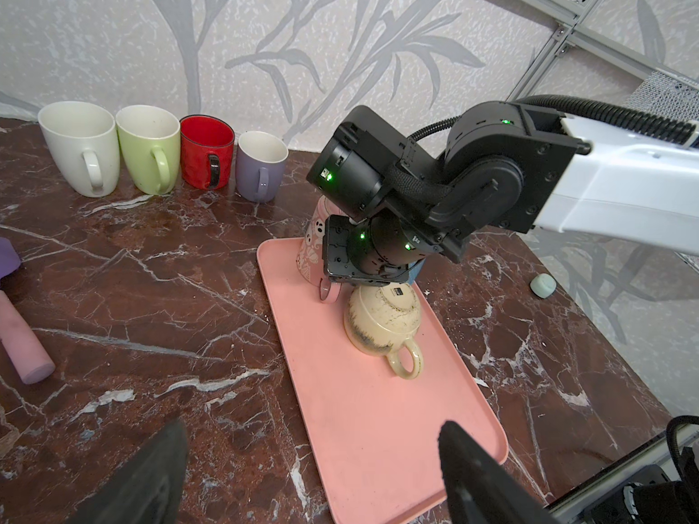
1. Knock the pink mug into the handle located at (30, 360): which way does the handle go on camera, right or left?
Left.
2. To separate the handle from the pink mug by inserting the gripper between them, on which side of the handle does it enter in the image, left or right?
Right.
3. If a cord tied at the lens exactly reached the pink mug, would it be too short for the handle?
No.
